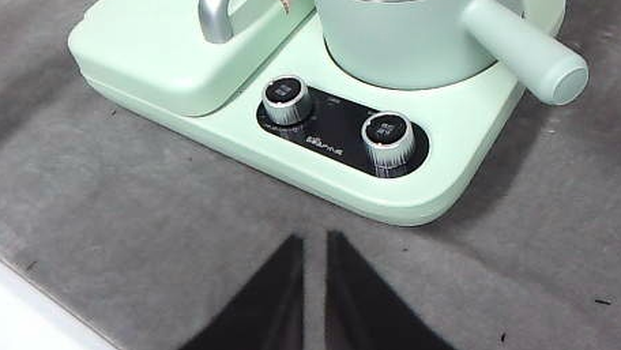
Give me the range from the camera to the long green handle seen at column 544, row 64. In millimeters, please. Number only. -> 340
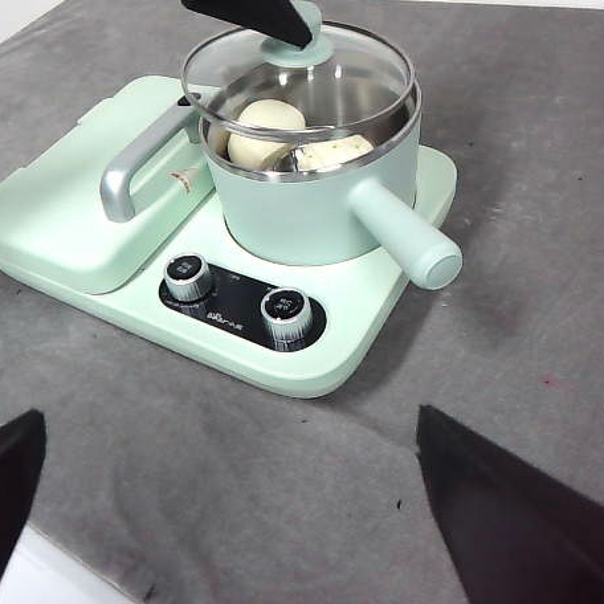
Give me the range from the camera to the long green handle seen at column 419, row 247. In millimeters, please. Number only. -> 350
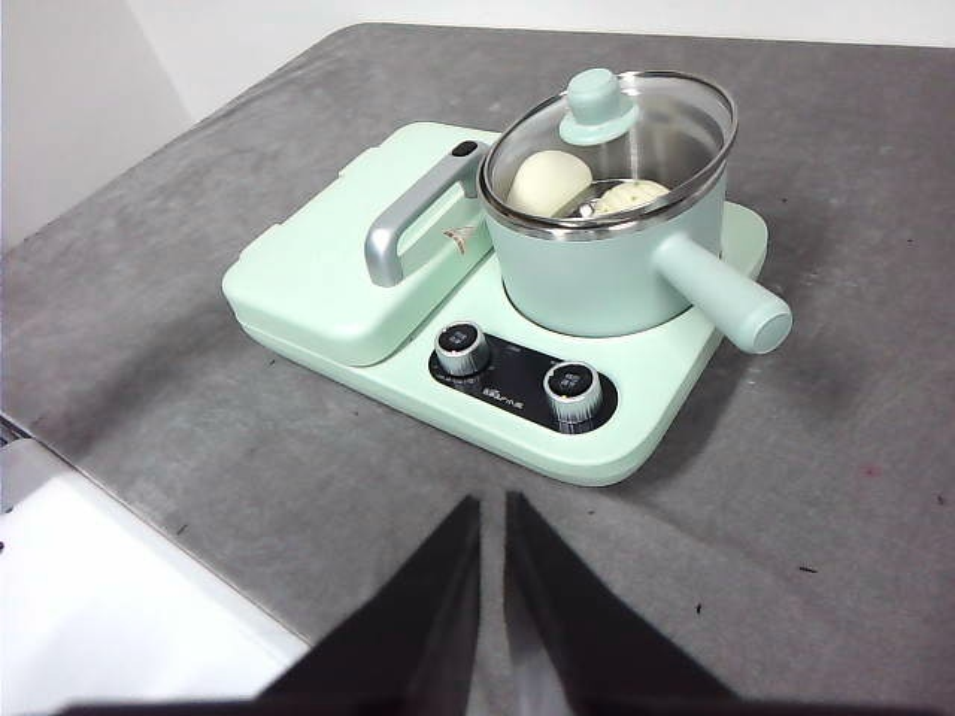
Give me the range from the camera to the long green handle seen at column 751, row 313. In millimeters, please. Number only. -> 337
